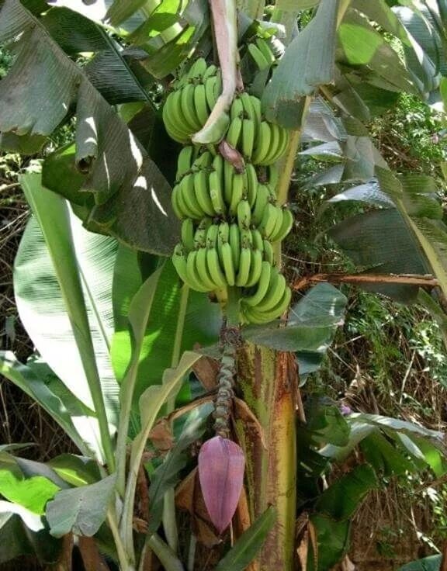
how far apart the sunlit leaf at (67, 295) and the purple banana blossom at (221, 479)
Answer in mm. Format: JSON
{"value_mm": 1005}
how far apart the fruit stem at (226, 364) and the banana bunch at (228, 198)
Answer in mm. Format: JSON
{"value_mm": 403}
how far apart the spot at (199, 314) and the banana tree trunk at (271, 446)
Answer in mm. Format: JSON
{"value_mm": 515}
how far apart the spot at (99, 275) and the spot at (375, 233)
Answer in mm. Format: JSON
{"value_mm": 891}
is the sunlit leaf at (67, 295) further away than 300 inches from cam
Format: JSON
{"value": false}
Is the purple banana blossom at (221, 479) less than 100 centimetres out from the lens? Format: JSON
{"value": false}
